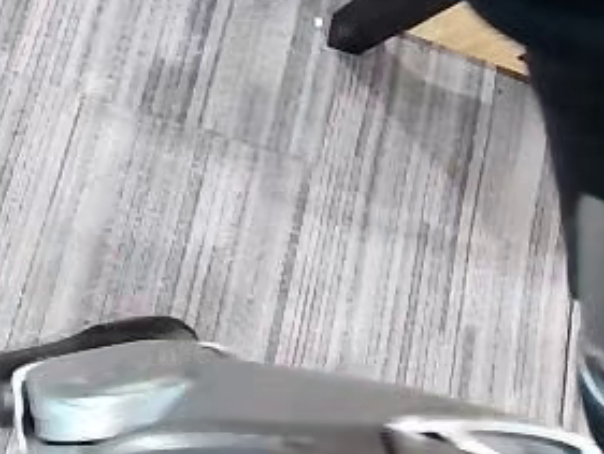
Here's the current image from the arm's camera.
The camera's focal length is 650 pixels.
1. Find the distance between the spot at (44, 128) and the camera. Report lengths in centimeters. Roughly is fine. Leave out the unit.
56
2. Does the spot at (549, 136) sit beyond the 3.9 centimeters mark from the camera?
Yes
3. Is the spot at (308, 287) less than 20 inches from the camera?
No
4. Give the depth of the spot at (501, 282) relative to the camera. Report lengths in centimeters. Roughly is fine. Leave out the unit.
66
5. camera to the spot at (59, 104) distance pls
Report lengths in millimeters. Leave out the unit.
565
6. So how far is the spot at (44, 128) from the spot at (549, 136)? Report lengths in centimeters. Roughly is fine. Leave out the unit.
55
